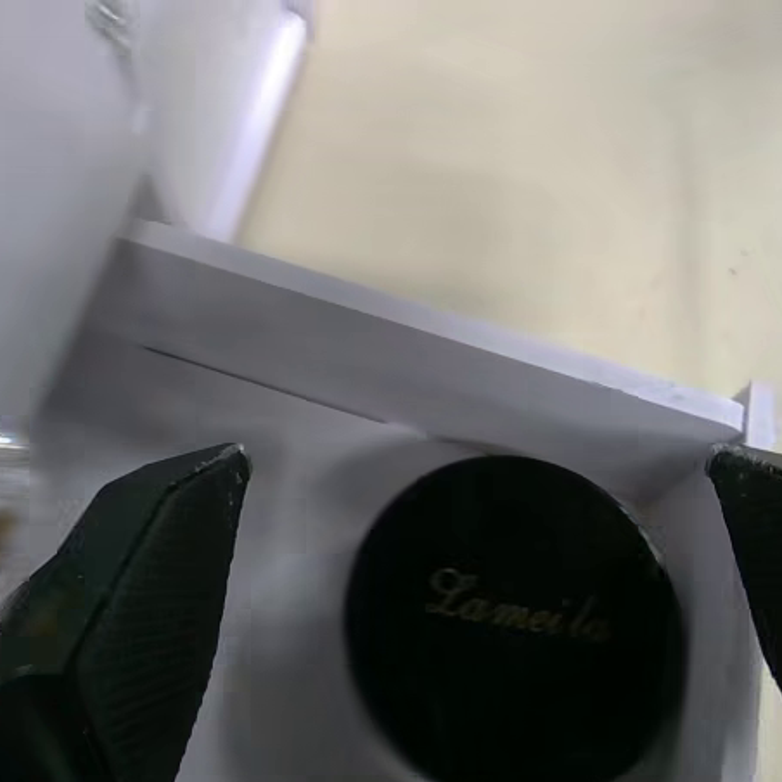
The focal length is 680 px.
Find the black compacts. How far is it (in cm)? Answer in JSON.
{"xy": [512, 649], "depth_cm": 8.5}
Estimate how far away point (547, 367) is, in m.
0.11
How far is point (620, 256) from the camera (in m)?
0.20
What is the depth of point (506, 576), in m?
0.09
